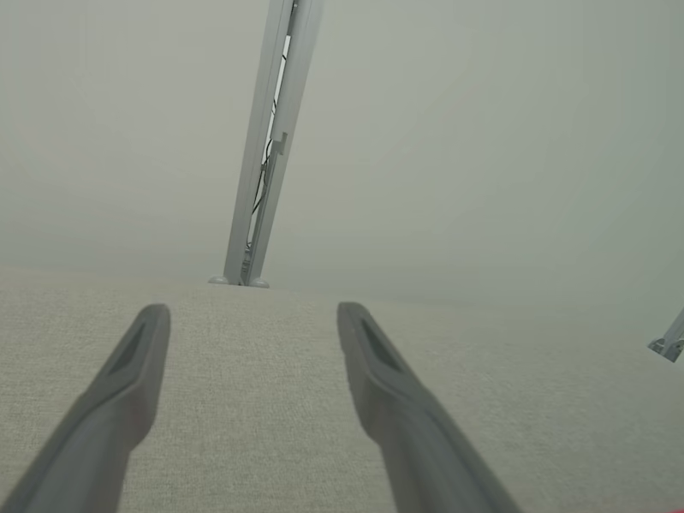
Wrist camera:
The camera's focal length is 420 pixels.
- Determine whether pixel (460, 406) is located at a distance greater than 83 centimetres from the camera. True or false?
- False
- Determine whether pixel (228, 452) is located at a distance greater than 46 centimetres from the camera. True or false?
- False
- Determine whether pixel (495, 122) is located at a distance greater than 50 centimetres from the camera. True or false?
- True
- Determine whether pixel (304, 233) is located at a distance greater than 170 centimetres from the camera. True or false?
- False
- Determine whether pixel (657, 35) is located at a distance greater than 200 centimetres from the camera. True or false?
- False
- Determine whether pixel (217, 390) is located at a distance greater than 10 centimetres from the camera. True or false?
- True
